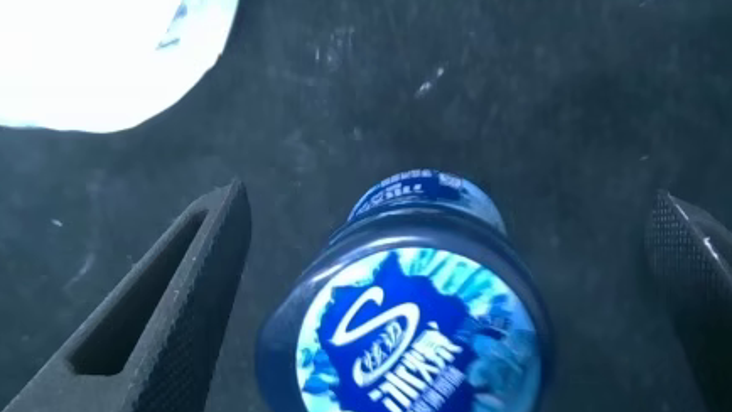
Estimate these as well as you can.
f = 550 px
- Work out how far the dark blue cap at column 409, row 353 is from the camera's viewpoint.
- It's roughly 8.9cm from the lens.
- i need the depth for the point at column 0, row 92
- Around 15.0cm.
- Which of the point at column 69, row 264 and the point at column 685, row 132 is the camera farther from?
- The point at column 69, row 264, by depth.
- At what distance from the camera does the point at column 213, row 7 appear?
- 15.7cm from the camera.
